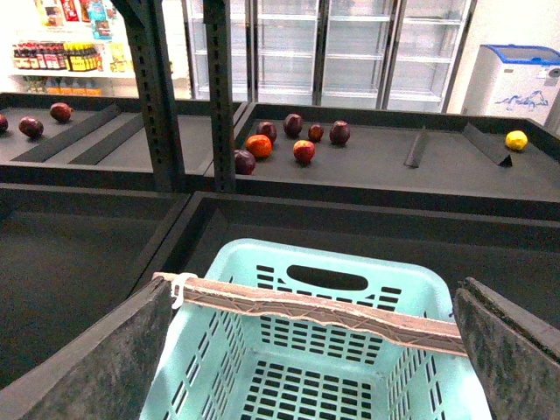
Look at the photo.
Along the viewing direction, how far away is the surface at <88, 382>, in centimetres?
The camera is 6.4 centimetres from the surface at <88, 382>.
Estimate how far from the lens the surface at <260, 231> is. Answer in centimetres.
The camera is 83.3 centimetres from the surface at <260, 231>.
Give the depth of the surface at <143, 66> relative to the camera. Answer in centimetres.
I'd say 71.0 centimetres.
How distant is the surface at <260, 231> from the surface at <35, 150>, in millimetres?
Roughly 915 millimetres in a straight line.
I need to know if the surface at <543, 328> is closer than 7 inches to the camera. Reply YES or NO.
YES.
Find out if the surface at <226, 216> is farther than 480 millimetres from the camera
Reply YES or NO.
YES.
